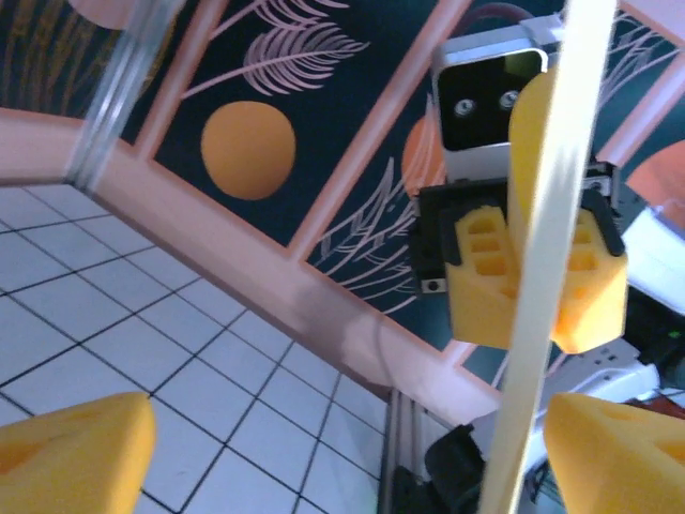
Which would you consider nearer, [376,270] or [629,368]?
[629,368]

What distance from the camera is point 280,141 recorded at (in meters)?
0.77

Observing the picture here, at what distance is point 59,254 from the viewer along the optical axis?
1.927ft

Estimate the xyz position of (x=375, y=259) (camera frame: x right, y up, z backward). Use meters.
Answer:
(0.064, 0.000, -0.782)

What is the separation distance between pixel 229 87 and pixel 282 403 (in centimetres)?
55.2

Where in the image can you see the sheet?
(535,322)

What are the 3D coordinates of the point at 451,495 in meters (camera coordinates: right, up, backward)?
(0.117, -0.250, -0.446)

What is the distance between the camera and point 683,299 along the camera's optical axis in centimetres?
36.4

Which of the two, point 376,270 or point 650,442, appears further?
point 376,270

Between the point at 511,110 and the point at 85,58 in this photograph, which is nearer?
the point at 511,110

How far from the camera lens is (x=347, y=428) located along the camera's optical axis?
62.5 cm

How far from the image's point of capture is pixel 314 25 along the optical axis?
718mm

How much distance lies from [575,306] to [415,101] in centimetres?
64.7

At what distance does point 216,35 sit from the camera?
745 millimetres

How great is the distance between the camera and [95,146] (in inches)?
31.10

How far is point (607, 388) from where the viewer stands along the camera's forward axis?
16.15 inches

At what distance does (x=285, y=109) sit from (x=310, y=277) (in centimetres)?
30.9

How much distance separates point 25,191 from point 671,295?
85.9 centimetres
